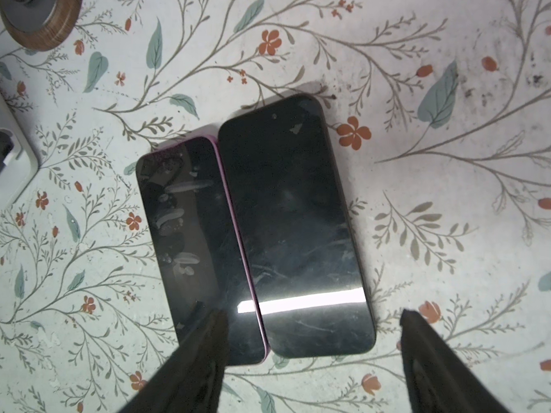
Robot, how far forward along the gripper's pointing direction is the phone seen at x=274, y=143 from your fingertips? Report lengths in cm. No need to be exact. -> Depth-wise, along the approach, the phone seen at x=274, y=143 lies in front of the fingers by 9 centimetres.
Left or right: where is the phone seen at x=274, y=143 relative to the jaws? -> To center on the phone seen at x=274, y=143, the arm must translate left.
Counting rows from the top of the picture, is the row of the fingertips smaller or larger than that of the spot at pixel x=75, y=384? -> The row number is smaller for the fingertips.
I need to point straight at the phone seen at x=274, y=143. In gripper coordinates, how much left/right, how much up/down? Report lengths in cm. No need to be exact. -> To center the phone seen at x=274, y=143 on the tool axis, the gripper moves 2 centimetres to the left and 3 centimetres up.
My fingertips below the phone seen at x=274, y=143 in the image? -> Yes.
